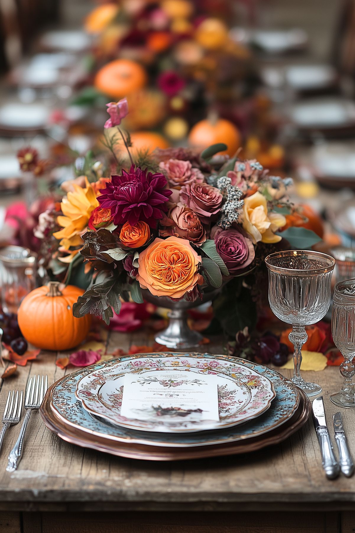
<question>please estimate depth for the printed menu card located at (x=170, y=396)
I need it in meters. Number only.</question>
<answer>1.21</answer>
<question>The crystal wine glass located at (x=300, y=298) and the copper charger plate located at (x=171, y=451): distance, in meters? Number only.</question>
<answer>0.27</answer>
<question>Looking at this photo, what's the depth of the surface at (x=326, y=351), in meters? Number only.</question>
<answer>1.44</answer>
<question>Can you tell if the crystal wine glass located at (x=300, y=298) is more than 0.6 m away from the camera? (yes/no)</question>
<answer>yes</answer>
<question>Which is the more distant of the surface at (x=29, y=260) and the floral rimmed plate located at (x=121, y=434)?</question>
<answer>surface at (x=29, y=260)</answer>
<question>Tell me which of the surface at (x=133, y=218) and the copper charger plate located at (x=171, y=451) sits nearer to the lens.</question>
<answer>copper charger plate located at (x=171, y=451)</answer>
